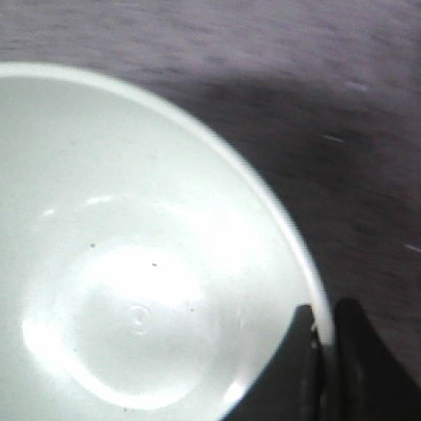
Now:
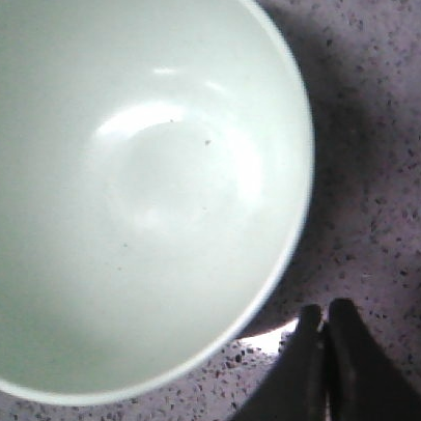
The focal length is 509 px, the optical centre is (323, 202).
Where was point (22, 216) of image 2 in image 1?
out of view
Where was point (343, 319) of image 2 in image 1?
on the gripper
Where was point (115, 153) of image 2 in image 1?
out of view
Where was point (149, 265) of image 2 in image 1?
out of view
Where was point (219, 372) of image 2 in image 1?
out of view
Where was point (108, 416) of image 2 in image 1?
out of view
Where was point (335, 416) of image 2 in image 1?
on the gripper
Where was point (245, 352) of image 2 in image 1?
out of view
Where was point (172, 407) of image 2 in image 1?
out of view
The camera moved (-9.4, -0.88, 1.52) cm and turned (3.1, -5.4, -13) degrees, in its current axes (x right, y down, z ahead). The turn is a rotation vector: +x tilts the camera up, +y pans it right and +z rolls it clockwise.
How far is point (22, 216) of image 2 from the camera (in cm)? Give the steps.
In image 1: out of view, so can't triangulate
Depth by eye ≈ 18.6 cm
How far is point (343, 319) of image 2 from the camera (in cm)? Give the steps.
In image 1: it moves with the camera, so can't triangulate
Depth by eye ≈ 10.2 cm
